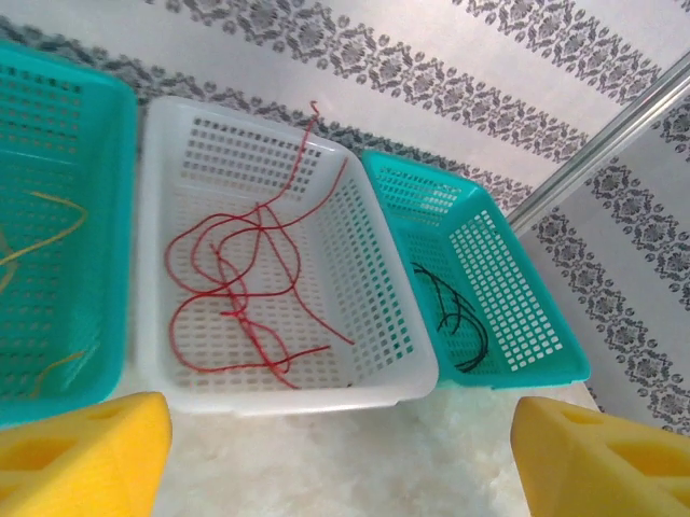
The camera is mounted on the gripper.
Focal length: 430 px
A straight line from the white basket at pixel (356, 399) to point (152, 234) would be 21.1 cm long.
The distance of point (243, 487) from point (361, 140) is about 48.7 cm.
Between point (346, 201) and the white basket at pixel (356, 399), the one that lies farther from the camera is point (346, 201).
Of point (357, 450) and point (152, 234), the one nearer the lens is point (152, 234).
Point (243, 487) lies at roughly 35.6 cm from the camera.
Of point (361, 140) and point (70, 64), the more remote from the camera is point (361, 140).
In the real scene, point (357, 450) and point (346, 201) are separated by 29.5 cm, point to point.
